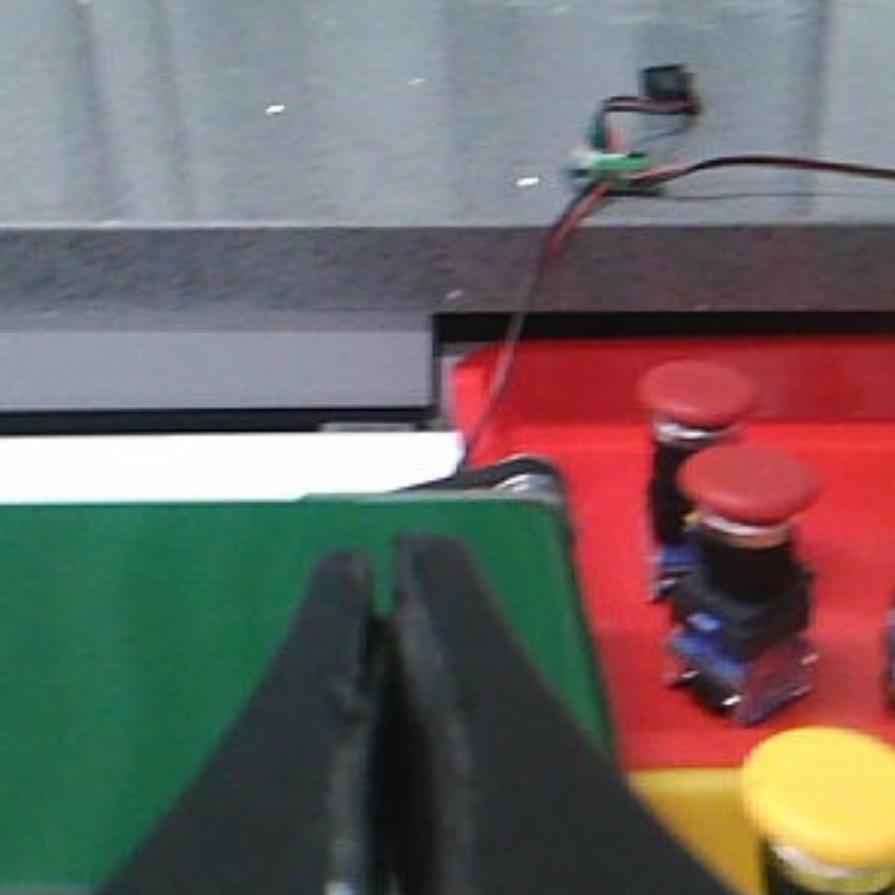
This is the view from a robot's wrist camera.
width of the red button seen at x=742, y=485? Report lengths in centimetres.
3.8 cm.
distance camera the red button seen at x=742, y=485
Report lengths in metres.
0.424 m.
